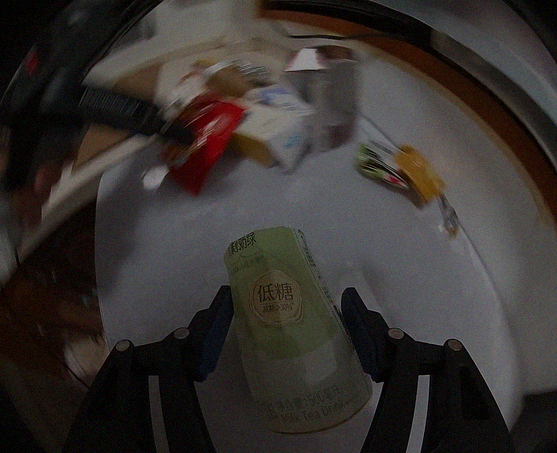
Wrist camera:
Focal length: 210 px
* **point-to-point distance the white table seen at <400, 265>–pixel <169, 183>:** 23.5 centimetres.
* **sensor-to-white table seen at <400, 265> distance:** 16.5 centimetres.
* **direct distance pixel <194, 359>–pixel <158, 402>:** 11.1 centimetres.
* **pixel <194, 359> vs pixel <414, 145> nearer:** Pixel <194, 359>.
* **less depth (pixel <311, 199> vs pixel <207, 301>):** Pixel <207, 301>.
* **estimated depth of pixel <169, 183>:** 19.6 centimetres.
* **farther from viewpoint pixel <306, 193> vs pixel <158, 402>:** Pixel <306, 193>.
